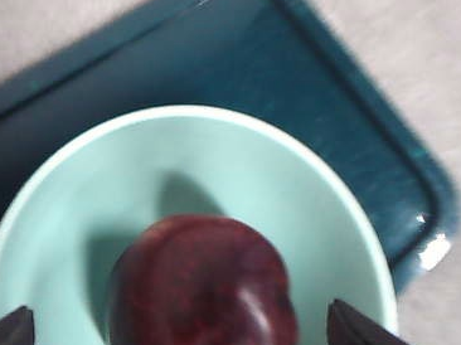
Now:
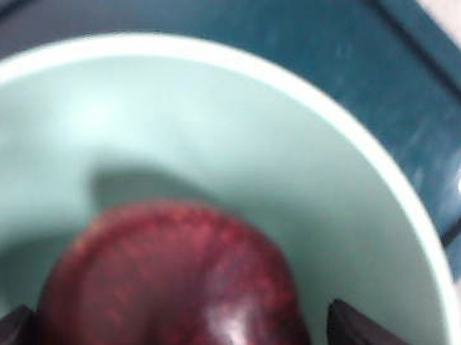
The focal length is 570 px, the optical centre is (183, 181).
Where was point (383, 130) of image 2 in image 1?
[348, 180]
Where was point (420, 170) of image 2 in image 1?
[375, 211]
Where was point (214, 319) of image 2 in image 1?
[240, 288]
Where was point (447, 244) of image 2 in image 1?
[393, 269]
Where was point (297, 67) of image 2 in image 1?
[288, 128]
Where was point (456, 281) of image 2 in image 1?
[397, 298]
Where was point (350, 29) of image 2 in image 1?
[328, 103]
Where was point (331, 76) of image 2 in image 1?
[312, 137]
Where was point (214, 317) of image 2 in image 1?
[240, 287]
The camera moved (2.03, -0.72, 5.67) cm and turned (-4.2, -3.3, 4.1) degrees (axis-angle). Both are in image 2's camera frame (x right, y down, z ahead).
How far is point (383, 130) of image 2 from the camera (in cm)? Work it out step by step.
In image 1: (348, 180)
Lens distortion: small
With the camera's turn undone = (348, 180) rotated by (4.2, 3.3, -4.1) degrees = (383, 124)
Disparity in y = 124 - 130 = -6 px, too small to triangulate
Depth: about 18.9 cm
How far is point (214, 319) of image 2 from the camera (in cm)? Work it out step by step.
In image 1: (240, 288)
Lens distortion: small
With the camera's turn undone = (240, 288) rotated by (4.2, 3.3, -4.1) degrees = (279, 240)
Disparity in y = 240 - 319 = -79 px
Pixels from centre = 240 - 181 = 59 px
Depth = (focal length * move down - pixels from centre * move ahead) / disparity = (570 * (-0.72) - 59 * 5.67) / (-79) = (-410.4 - 334.53) / (-79) = -744.93 / (-79) = 9.4 cm
